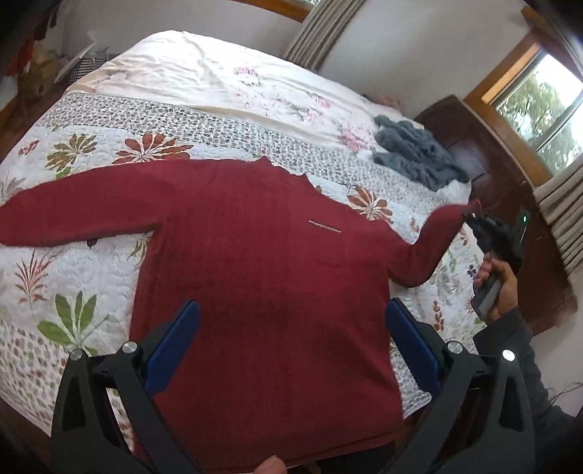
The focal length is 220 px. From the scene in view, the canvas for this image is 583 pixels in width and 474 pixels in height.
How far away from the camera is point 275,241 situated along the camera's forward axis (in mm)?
393

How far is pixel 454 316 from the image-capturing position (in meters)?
0.557

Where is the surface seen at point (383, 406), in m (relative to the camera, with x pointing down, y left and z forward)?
(0.311, -0.169, 0.305)

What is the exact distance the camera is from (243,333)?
0.288 meters

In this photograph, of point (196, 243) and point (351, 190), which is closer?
point (196, 243)

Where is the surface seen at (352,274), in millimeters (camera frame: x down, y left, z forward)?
(70, -118, 436)

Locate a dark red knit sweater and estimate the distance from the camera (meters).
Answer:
(262, 255), 0.366 meters

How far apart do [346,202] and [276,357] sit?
0.436 m

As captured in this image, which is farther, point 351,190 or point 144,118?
point 351,190

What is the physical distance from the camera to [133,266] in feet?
0.821

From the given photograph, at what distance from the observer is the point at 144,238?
0.279 m

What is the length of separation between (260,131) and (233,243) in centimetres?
39.0

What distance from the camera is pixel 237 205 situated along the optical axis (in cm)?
39.2

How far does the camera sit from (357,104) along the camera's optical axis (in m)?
1.112

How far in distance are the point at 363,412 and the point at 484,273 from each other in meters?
0.326

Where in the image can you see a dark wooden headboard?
(485, 160)

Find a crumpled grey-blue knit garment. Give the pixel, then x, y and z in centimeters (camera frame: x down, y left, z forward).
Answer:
(415, 153), at (-42.7, -61.1, 93.6)

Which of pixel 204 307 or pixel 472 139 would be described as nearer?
pixel 204 307

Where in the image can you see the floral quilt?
(73,263)

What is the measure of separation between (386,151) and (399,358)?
877mm

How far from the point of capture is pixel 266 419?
0.234 metres
